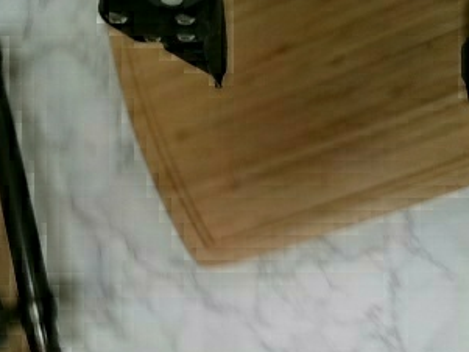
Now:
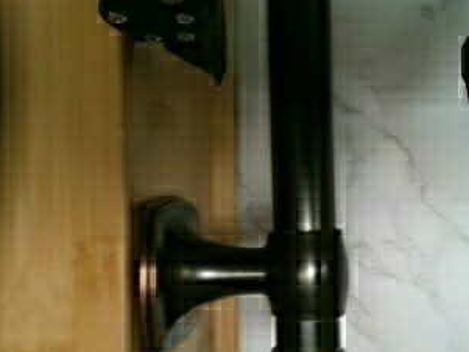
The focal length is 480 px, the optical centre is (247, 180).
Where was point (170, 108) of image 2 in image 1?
out of view
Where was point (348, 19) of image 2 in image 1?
[84, 176]
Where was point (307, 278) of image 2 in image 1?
[34, 317]
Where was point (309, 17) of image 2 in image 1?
[17, 207]
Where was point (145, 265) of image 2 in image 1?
out of view
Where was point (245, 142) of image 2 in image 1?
[42, 252]
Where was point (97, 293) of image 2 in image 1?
out of view
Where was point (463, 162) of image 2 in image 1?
[152, 239]
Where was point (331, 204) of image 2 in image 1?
[43, 283]
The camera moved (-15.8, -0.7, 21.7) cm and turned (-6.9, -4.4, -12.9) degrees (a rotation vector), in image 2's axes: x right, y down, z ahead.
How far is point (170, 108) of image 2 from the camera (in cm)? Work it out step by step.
In image 1: out of view, so can't triangulate
Depth by eye ≈ 17.5 cm
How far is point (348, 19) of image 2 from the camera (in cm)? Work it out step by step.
In image 1: (84, 176)
Lens distortion: small
Without the rotation = (84, 176) rotated by (6.9, 4.4, 12.9) degrees = (133, 87)
Shift in x = 133 - 348 = -215 px
Pixels from centre = 133 - 247 = -114 px
Depth = (focal length * move right - pixels from centre * move ahead) / shift = (480 * (-15.8) - (-114) * 21.7) / (-215) = (-7584 - (-2473.8)) / (-215) = -5110.2 / (-215) = 23.8 cm
